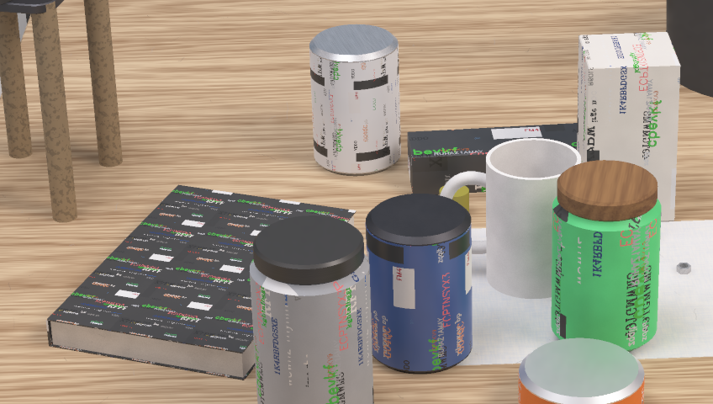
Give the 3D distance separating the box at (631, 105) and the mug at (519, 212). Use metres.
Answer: About 0.15 m.
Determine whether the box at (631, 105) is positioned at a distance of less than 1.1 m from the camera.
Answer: No.
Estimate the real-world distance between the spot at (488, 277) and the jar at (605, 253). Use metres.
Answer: It comes to 0.16 m.
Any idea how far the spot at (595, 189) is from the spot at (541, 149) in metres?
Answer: About 0.14 m.
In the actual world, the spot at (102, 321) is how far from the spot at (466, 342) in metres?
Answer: I'd say 0.26 m.
